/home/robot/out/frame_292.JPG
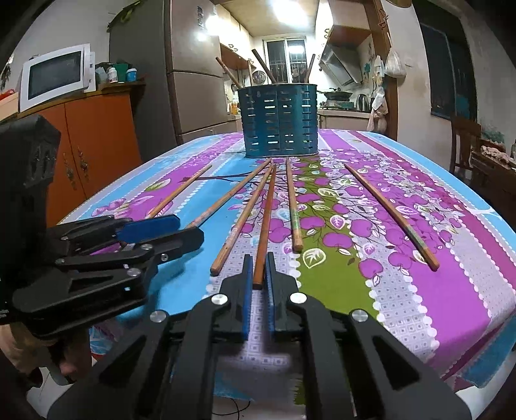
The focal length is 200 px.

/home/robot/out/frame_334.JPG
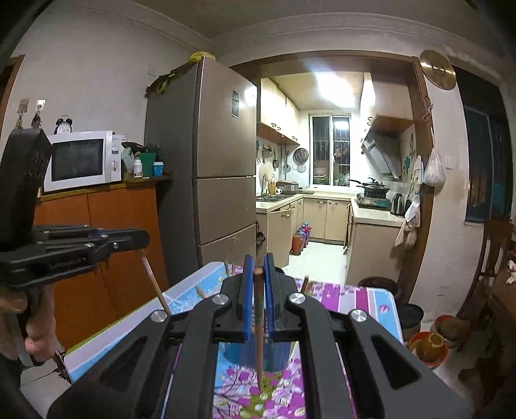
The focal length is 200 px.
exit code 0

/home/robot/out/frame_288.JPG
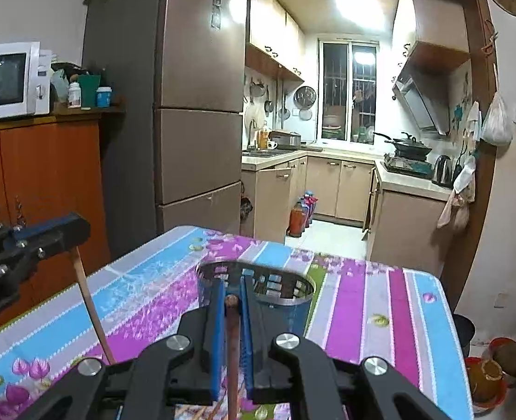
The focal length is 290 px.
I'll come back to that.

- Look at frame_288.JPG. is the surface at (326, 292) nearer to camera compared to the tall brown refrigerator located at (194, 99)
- yes
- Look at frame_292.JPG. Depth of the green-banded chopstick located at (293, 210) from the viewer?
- ~0.184 meters
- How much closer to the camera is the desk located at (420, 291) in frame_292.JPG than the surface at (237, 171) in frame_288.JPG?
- 1.301 meters
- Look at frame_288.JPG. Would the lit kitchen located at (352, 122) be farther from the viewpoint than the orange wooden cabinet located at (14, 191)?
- yes
